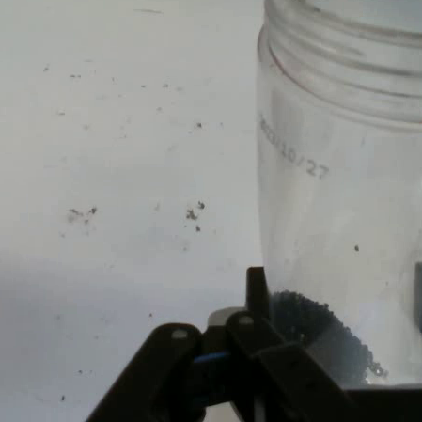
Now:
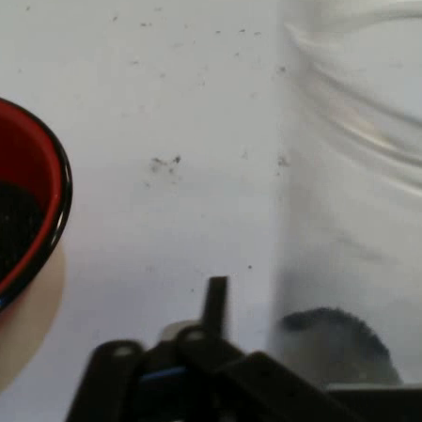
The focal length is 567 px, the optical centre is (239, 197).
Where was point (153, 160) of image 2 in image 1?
[70, 210]
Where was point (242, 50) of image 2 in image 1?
[163, 104]
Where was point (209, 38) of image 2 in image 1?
[133, 91]
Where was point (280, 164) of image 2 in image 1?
[188, 216]
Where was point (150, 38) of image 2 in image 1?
[78, 89]
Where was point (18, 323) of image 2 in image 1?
out of view
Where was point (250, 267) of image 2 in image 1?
[151, 315]
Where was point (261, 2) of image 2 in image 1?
[186, 58]
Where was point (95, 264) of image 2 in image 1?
[7, 312]
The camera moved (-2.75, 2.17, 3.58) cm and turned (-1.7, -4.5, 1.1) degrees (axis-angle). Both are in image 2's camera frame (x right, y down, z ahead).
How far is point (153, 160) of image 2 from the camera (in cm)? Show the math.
Same point in image 1: (70, 210)
Lens distortion: small
Without the rotation = (70, 210) rotated by (1.7, 4.5, -1.1) degrees = (118, 196)
Parallax in y = 196 − 160 = 36 px
Pixels from centre = 196 − 197 = -1 px
Depth = (focal length × move down − pixels from centre × move ahead) ÷ parallax = (567 × 2.17 − (-1) × 3.58) ÷ 36 = (1230.39 − (-3.58)) ÷ 36 = 1233.97 ÷ 36 = 34.3 cm
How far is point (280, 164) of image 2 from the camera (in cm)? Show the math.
Same point in image 1: (188, 216)
Lens distortion: small
Without the rotation = (188, 216) rotated by (1.7, 4.5, -1.1) degrees = (233, 200)
Parallax in x = 233 − 280 = -47 px
Pixels from centre = 233 − 239 = -6 px
Depth = (focal length × move right − pixels from centre × move ahead) ÷ parallax = (567 × (-2.75) − (-6) × 3.58) ÷ (-47) = (-1559.25 − (-21.48)) ÷ (-47) = -1537.77 ÷ (-47) = 32.7 cm
